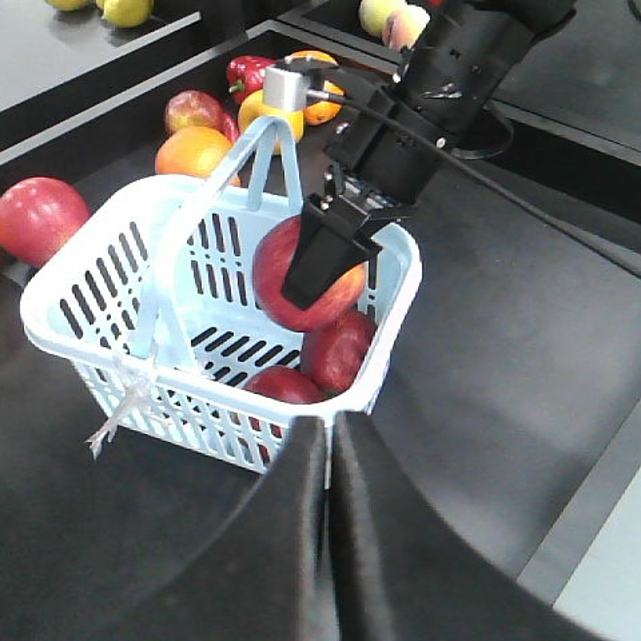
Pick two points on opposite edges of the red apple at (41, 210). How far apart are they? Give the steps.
Actual size: about 9.2 cm
Opposite edges: (4, 248), (68, 184)
Size in the image = sqrt((68 - 4)^2 + (248 - 184)^2) = 91 px
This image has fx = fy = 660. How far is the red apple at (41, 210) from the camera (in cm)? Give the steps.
Depth = focal length * actual size / size in the image = 660 * 9.2 / 91 = 66.7 cm
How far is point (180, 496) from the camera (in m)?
0.534
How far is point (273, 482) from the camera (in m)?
0.089
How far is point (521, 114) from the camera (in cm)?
77.8
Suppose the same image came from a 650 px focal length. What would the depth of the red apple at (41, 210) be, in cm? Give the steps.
Depth = focal length * actual size / size in the image = 650 * 9.2 / 91 = 65.7 cm
